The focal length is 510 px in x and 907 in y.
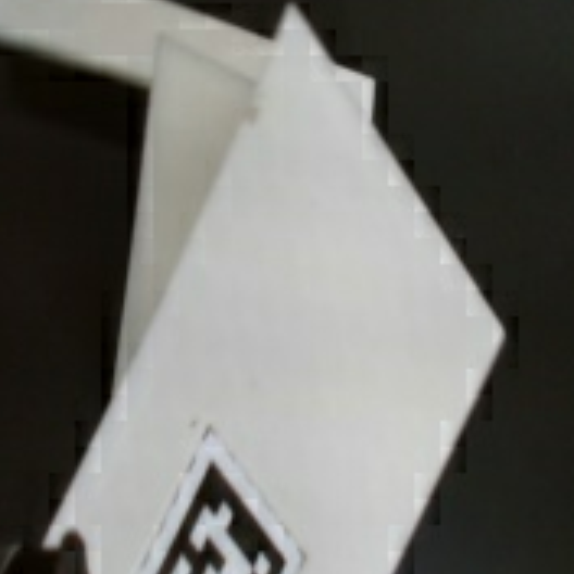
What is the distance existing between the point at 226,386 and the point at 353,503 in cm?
2.9

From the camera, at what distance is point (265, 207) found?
0.327 feet

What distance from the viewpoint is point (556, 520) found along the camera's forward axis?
294 mm

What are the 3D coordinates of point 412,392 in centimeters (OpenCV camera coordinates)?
(2.6, 1.2, 10.4)

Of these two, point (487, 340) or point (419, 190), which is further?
point (419, 190)

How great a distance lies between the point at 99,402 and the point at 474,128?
8.34 inches

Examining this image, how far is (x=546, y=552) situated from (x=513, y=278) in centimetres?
9.5

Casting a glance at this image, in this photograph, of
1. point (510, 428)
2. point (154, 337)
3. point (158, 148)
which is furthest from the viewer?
point (510, 428)

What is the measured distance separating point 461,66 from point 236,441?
21.6 cm

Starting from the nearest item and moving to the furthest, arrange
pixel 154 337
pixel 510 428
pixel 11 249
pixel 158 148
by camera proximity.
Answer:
pixel 154 337 → pixel 158 148 → pixel 11 249 → pixel 510 428

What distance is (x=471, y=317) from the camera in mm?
104

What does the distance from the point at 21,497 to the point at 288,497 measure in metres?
0.211

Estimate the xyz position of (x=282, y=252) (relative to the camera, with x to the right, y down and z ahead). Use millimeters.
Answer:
(-1, -4, 100)

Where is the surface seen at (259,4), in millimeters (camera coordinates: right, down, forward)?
(-14, -79, 261)

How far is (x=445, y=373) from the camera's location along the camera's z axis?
0.341ft

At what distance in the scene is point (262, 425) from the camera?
0.102 metres

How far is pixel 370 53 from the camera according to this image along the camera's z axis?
0.268 meters

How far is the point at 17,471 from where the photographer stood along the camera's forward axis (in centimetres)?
26.3

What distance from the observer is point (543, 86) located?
27.8 cm

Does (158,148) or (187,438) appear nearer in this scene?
(187,438)

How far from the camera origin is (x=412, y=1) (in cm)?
26.8

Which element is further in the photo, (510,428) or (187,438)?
(510,428)

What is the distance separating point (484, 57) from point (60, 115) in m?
0.216
